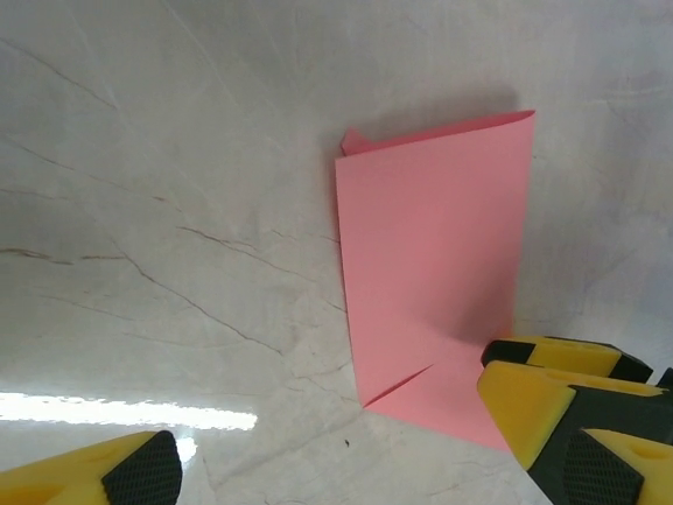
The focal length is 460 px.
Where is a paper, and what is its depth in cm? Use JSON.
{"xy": [432, 203], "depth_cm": 17.9}
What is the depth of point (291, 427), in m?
0.169
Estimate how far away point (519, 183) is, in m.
0.208
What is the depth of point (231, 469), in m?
0.158
